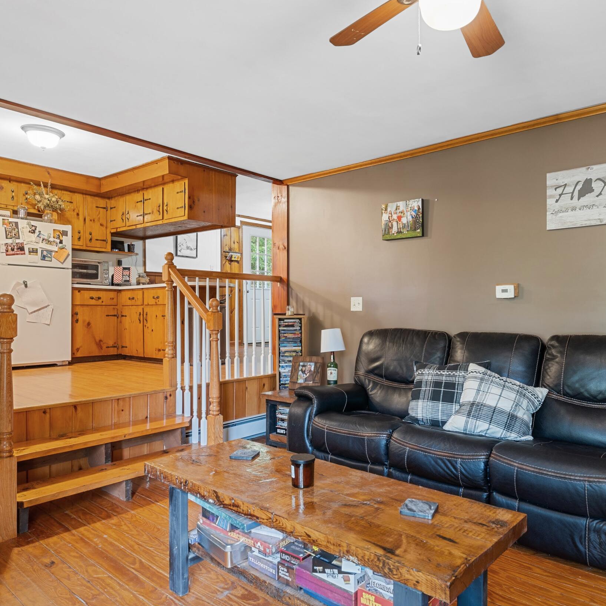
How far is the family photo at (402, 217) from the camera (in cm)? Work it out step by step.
Edges: (381, 219), (423, 219)
True span ≈ 33.1 cm
Span in pixels = 423 - 381 = 42 px
Focal length ≈ 460 px
Depth = focal length × true span / span in pixels = 460 × 33.1 / 42 = 362.5 cm
